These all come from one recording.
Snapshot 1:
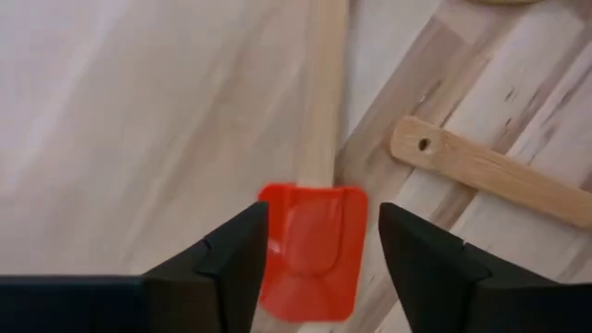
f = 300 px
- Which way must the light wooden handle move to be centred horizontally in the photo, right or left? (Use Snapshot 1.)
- Left
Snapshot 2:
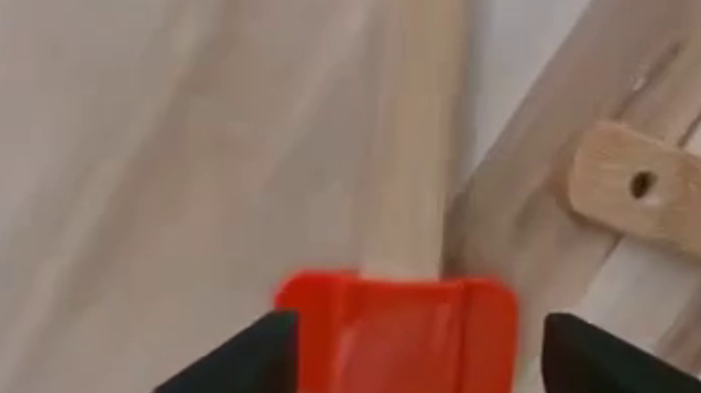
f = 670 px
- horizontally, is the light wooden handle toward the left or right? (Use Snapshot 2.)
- Right
